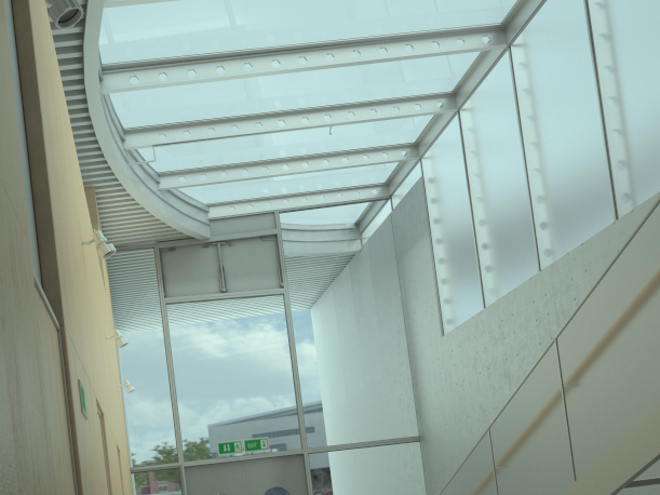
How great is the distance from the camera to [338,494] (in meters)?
14.3

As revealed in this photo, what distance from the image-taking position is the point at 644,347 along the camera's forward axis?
5.38 m

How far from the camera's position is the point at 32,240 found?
362 cm

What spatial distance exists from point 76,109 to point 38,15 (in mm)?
5360

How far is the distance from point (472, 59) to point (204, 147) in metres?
3.61

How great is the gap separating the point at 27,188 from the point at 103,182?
8.39 m

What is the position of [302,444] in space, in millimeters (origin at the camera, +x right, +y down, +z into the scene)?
(-425, 3107, 14381)

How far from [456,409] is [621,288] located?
7.69 metres

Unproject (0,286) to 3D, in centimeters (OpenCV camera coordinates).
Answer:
(-70, 8, 197)

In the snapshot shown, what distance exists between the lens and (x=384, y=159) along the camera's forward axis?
14199 millimetres

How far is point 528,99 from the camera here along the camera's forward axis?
10614 mm

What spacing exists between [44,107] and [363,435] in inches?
440

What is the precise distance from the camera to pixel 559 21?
390 inches

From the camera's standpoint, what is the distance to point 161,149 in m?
12.6

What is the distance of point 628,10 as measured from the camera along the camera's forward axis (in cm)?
864

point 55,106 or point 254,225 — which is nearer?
point 55,106

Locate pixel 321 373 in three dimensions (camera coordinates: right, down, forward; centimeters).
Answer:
(-14, 202, 1482)

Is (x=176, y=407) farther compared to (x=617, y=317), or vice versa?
(x=176, y=407)

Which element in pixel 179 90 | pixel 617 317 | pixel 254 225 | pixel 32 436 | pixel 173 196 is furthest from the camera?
pixel 254 225

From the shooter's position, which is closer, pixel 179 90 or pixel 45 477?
pixel 45 477

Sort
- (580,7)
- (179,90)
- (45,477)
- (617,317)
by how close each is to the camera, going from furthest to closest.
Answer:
(179,90), (580,7), (617,317), (45,477)

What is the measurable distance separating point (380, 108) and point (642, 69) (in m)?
4.56

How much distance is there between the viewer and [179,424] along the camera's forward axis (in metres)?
14.1
